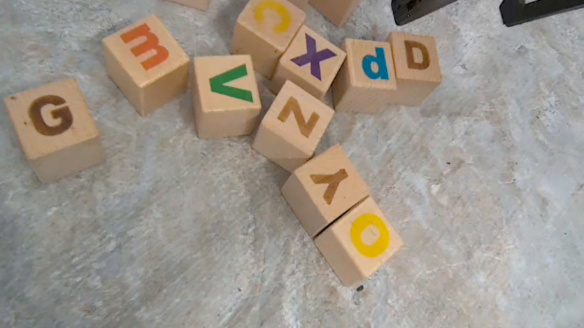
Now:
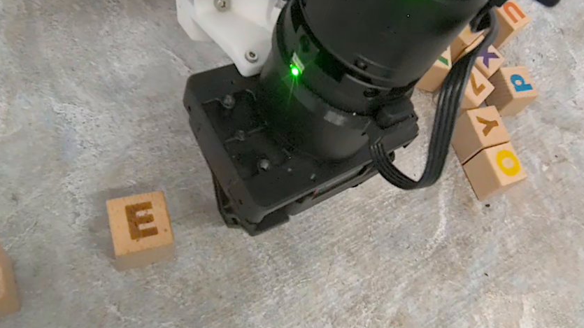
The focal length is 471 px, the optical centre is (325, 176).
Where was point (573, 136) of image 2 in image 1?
[467, 121]
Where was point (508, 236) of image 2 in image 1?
[396, 325]
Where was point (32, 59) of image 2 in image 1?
out of view
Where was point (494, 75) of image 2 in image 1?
[335, 84]
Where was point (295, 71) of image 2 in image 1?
out of view
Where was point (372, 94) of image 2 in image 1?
moved
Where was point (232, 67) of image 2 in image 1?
moved
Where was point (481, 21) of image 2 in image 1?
moved
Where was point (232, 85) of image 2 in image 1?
moved
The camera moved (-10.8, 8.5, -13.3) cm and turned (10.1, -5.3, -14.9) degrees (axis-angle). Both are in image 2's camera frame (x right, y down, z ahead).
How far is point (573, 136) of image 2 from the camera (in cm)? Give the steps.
Match in image 1: (467, 121)
Lens distortion: small
Corrected for the turn = (467, 121) rotated by (-10.1, 5.3, 14.9) degrees = (515, 249)
Shift in y = 249 - 136 = 113 px
Pixels from centre = 249 - 176 = 73 px
Depth = (focal length * move down - pixels from centre * move ahead) / shift = (471 * 8.5 - 73 * (-13.3)) / 113 = (4003.5 - (-970.9)) / 113 = 4974.4 / 113 = 44.0 cm
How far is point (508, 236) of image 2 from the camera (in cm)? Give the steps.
Match in image 1: (396, 325)
Lens distortion: small, but non-square pixels can throw off triangulation
Depth: about 36.7 cm
